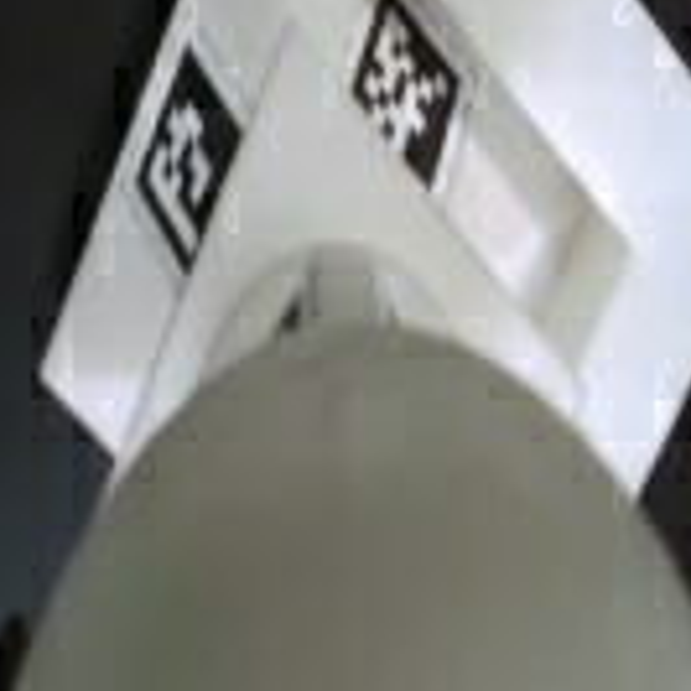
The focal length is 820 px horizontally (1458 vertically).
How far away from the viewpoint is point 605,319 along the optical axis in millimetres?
164

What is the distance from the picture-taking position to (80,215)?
0.179 metres

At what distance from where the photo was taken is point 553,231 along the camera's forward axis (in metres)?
0.179

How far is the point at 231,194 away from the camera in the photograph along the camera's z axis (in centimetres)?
11.9

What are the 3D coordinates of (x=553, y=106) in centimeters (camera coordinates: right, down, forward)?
(3.9, -2.5, 15.5)

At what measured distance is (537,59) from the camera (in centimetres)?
15.3

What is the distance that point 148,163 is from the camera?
0.543 feet

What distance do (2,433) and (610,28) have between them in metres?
0.140

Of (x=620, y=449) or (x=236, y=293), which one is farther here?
(x=620, y=449)

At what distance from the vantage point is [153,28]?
0.173 meters

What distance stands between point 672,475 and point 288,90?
5.10 inches

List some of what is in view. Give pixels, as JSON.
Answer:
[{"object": "bulb", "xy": [350, 579]}]

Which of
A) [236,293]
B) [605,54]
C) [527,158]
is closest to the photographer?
[236,293]

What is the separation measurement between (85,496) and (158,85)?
2.41 inches

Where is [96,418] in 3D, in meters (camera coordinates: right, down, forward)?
(-0.054, 0.009, 0.175)

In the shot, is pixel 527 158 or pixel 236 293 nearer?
pixel 236 293

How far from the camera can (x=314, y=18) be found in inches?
6.24
